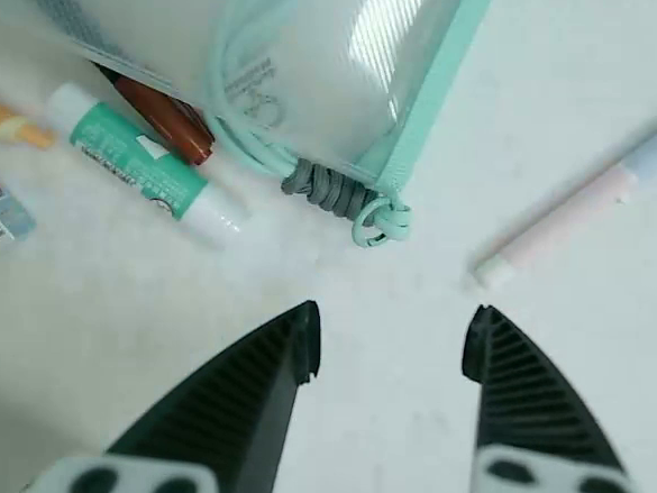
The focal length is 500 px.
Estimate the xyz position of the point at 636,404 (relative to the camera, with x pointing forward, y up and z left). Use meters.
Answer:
(0.231, -0.073, -0.142)

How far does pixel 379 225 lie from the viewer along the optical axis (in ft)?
0.660

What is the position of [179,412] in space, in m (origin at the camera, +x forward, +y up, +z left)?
(0.092, -0.030, 0.027)

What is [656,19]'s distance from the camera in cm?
18.0

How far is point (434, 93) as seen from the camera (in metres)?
0.193

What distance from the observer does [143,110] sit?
192 millimetres

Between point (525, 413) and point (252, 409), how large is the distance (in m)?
0.050

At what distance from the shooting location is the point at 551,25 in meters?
0.183

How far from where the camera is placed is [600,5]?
17.9cm

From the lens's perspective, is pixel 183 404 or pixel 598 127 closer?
pixel 183 404

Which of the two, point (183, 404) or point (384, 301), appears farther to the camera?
point (384, 301)

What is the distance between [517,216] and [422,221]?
38 millimetres

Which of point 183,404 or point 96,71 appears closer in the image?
point 183,404

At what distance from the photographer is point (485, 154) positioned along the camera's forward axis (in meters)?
0.199

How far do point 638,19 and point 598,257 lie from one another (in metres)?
0.092

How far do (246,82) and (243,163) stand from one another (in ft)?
0.102

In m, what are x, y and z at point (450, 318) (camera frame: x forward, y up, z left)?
(0.222, -0.032, -0.054)

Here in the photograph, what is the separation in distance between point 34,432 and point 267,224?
0.165 m

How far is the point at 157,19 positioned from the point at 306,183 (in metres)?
0.082

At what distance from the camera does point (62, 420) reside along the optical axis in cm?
25.5

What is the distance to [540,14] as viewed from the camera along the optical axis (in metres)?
0.182
